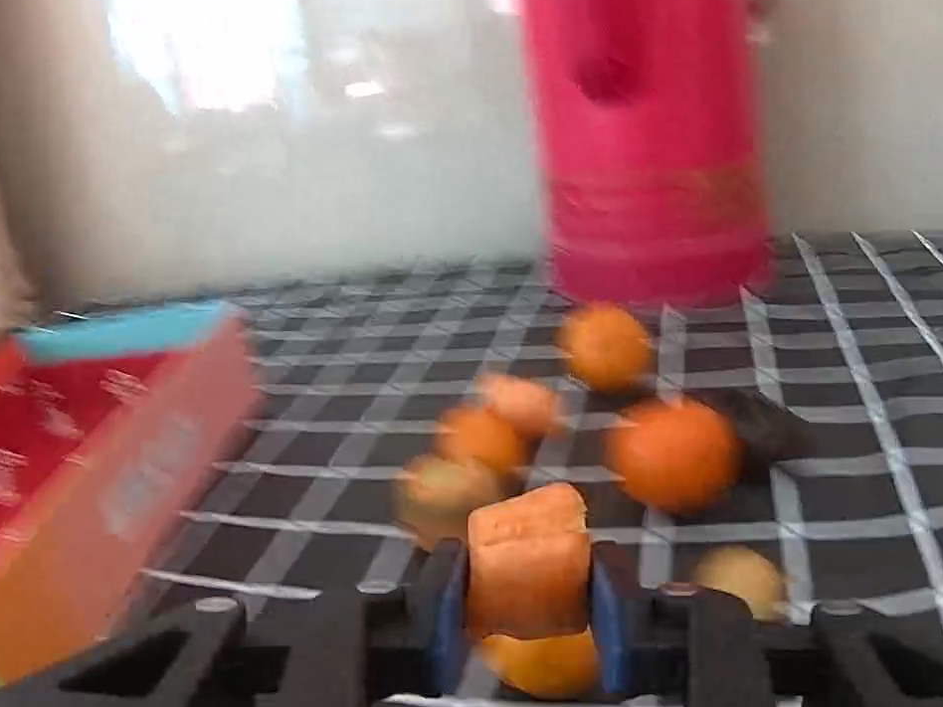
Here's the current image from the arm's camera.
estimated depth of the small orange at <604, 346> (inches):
13
